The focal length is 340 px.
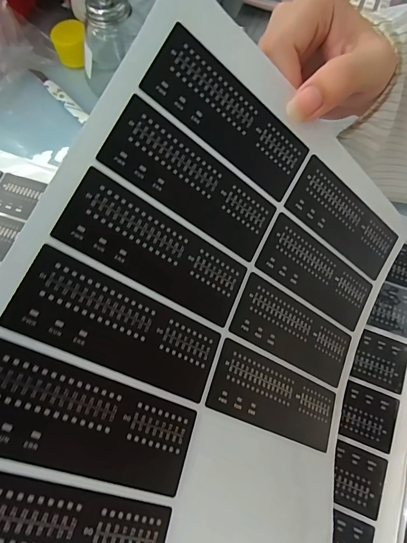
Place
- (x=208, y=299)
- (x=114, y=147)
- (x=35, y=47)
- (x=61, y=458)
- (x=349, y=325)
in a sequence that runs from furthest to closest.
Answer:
(x=35, y=47) → (x=349, y=325) → (x=208, y=299) → (x=114, y=147) → (x=61, y=458)

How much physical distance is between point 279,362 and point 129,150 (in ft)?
0.45

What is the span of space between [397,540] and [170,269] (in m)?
0.23

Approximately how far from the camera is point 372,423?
22.5 centimetres

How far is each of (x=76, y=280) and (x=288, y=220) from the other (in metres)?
0.12

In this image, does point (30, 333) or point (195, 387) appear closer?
point (30, 333)

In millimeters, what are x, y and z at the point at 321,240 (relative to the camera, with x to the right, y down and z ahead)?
(73, -19, 208)

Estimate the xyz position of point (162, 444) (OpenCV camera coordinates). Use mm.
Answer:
(-18, 75, 147)

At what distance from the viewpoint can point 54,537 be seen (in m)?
0.12

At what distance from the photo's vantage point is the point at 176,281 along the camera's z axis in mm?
164

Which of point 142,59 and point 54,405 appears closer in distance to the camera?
point 54,405

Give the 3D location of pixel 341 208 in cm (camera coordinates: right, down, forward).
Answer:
(8.6, -3.9, 21.0)

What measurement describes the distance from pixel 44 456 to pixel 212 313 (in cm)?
9.2

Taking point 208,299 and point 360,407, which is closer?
point 208,299

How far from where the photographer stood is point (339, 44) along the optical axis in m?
0.19

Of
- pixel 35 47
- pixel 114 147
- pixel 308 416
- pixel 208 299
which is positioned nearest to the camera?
pixel 114 147

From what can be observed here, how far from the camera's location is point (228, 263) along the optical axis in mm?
179

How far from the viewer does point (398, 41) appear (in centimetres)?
19.1

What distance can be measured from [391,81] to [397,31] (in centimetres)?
2.8

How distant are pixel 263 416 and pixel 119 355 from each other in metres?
0.09

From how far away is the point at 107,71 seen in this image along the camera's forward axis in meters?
0.35

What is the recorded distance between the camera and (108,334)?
144 mm

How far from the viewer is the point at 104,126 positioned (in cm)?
14.7
